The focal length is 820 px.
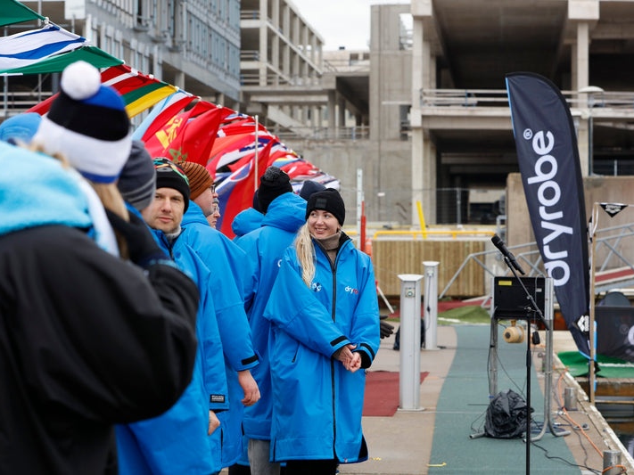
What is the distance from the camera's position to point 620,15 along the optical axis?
38.5 metres

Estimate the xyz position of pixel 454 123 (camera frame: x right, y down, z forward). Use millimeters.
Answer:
(6236, -5183, 37113)

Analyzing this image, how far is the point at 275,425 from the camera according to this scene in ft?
15.4

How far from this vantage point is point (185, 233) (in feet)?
12.1

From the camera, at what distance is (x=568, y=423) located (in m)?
8.13

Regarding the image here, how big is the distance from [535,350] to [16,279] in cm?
1309

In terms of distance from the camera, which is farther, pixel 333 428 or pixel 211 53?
pixel 211 53

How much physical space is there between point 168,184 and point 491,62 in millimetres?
47825

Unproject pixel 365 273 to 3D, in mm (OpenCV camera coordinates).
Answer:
(287, 212, 4869)

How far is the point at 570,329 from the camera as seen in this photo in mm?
9635

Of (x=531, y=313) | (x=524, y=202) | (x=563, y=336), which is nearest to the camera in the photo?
(x=531, y=313)

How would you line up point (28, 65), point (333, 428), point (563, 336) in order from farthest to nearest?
point (563, 336) → point (28, 65) → point (333, 428)

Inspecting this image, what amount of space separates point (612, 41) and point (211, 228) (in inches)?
1680

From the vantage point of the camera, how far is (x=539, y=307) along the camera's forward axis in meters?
7.70

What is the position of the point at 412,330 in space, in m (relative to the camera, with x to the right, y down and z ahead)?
(1.00, 0.97, 8.58)

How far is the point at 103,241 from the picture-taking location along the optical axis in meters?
1.75

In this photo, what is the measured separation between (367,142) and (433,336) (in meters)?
38.5

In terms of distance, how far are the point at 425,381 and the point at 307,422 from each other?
6.45 meters

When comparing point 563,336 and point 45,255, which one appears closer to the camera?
point 45,255

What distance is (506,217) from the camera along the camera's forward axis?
23.5 m

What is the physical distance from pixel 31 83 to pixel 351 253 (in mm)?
42533

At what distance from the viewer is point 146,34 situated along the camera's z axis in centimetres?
4147

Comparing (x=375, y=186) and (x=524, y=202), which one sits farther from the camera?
(x=375, y=186)
